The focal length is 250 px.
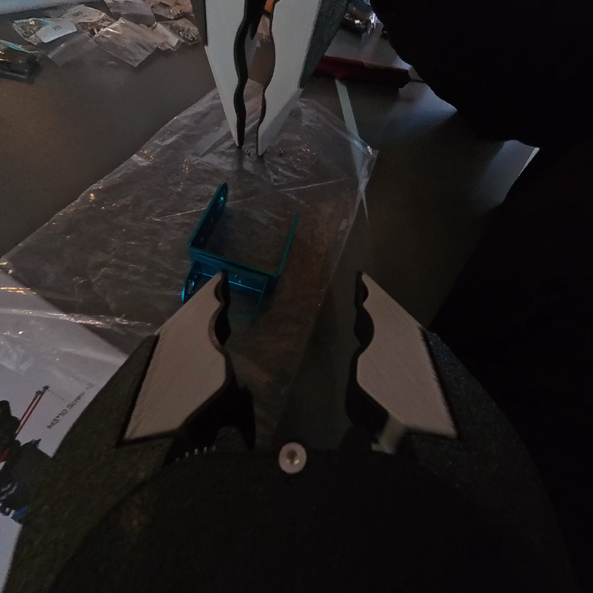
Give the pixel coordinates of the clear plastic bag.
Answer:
[128, 224]

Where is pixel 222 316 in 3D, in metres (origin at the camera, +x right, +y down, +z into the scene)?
(-0.030, 0.008, 0.100)

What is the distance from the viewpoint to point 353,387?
7.6cm

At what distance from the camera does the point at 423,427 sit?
0.201 ft

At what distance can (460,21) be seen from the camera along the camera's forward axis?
222 millimetres

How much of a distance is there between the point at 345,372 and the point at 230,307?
0.085 m

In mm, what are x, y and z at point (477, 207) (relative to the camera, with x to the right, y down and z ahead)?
(193, -96, 266)

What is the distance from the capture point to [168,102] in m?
0.219

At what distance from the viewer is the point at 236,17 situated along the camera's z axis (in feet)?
0.481

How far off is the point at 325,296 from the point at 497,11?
28.7 centimetres

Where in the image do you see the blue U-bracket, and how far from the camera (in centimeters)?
(247, 277), 14.9 centimeters

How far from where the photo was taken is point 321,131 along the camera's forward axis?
0.255 meters

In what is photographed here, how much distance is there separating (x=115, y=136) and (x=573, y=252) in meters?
0.318

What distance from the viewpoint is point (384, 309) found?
0.334 ft

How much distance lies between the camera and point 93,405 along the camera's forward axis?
6.5 cm

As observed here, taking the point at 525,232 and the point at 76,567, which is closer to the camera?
the point at 76,567

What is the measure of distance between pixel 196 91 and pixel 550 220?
30.6cm

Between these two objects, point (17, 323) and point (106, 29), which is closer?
point (17, 323)

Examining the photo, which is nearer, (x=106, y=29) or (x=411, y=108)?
(x=106, y=29)
